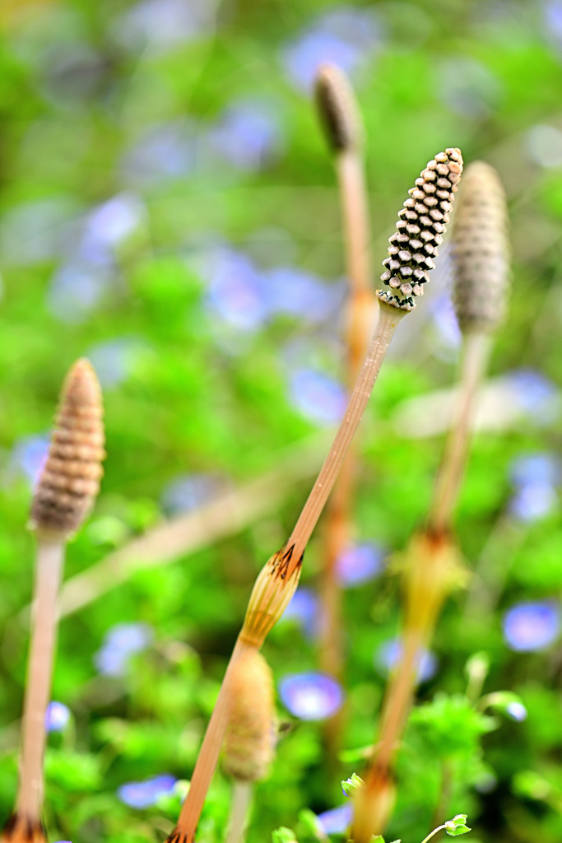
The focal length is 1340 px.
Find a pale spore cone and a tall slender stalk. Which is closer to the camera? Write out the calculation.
Pale spore cone: at (72, 455), depth ≈ 18.9 cm
Tall slender stalk: at (356, 332), depth ≈ 27.3 cm
Depths: 18.9 < 27.3
Answer: pale spore cone
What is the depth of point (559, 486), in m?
0.36
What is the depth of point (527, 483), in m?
0.35
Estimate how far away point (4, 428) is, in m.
0.37
